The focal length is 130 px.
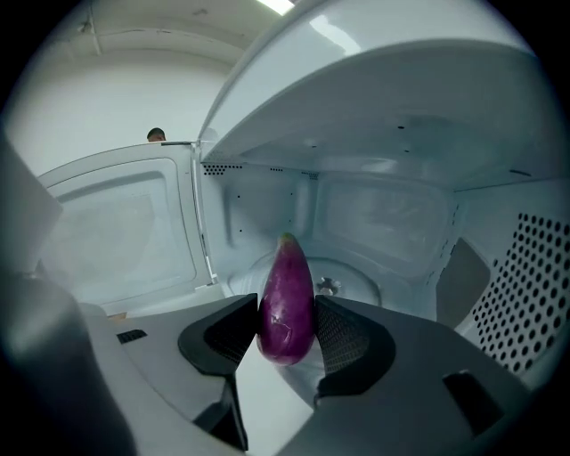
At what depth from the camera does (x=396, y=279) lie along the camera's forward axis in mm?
191

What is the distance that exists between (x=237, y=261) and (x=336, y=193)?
0.258 meters

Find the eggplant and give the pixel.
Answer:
(286, 298)

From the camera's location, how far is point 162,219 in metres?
0.155

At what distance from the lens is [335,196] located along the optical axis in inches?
11.70

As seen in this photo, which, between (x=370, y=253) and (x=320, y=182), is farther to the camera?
(x=320, y=182)

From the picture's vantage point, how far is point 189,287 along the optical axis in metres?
0.202

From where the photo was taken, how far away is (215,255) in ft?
0.709

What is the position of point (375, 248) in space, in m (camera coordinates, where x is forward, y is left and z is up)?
(0.240, -0.180, -0.039)

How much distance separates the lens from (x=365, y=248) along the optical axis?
0.845 ft

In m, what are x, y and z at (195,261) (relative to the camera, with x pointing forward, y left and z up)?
(0.201, 0.153, -0.056)

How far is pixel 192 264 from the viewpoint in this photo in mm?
199

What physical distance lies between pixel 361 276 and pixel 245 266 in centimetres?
21.2

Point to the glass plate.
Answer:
(359, 275)

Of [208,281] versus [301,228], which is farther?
[301,228]

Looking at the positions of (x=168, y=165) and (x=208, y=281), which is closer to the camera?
(x=168, y=165)

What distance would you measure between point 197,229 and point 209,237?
0.024 meters

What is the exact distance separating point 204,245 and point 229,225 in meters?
0.055

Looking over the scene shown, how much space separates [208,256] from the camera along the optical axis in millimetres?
213
